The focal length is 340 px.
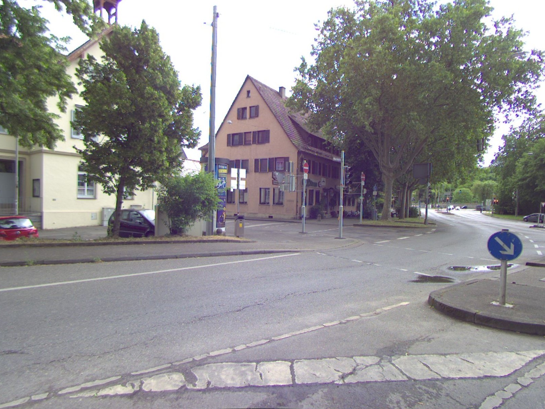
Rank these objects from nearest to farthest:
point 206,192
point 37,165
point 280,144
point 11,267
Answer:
1. point 11,267
2. point 206,192
3. point 37,165
4. point 280,144

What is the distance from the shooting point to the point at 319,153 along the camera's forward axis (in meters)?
36.8

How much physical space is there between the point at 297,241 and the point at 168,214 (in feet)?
16.6

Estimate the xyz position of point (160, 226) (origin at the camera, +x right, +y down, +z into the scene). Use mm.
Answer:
(-4519, 844, 13394)

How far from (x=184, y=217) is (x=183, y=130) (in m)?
2.92

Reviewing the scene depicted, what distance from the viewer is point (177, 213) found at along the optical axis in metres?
12.0

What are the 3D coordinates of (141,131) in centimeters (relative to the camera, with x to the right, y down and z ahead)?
(-380, -204, 960)

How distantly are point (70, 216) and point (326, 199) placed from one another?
26.5 meters

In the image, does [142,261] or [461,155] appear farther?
[461,155]

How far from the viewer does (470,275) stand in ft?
25.3

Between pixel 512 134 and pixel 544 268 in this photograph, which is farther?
pixel 512 134

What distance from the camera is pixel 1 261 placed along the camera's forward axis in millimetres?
7034

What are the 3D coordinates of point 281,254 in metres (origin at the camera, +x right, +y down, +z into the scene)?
(0.27, 1.42, 9.96)

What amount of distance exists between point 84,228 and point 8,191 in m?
6.19

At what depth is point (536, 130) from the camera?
243 ft

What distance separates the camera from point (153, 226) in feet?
44.1

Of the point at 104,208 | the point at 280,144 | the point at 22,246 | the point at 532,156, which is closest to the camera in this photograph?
the point at 22,246

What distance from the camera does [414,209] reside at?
49966mm

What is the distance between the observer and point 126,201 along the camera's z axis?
24.1 m

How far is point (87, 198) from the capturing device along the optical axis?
21.9m

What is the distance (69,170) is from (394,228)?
21.7 meters

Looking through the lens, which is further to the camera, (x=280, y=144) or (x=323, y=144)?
(x=323, y=144)

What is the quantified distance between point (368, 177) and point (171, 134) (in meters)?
28.5
